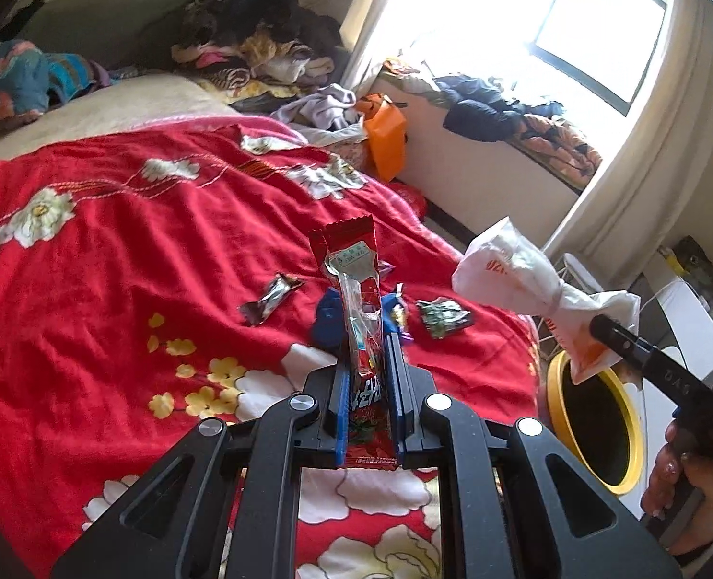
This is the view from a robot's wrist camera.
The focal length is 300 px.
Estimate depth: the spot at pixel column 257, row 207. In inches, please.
14.5 in

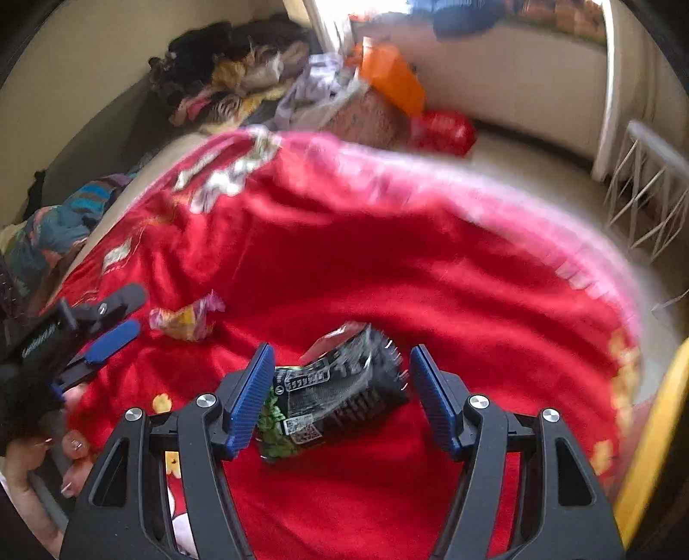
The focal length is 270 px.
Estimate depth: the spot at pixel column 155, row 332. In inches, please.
7.2 in

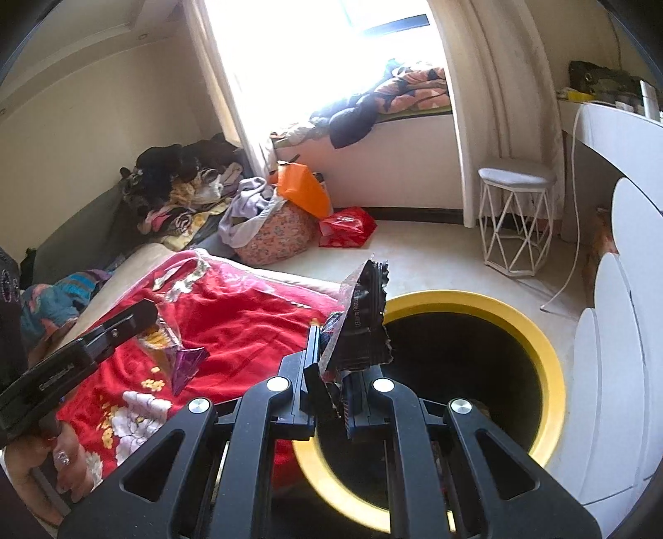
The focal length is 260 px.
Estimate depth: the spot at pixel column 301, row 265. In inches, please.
59.6 in

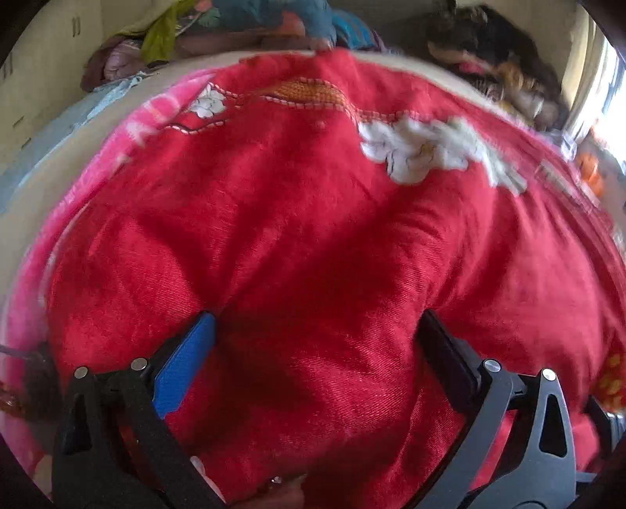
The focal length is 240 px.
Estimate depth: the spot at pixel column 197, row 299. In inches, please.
3.7 in

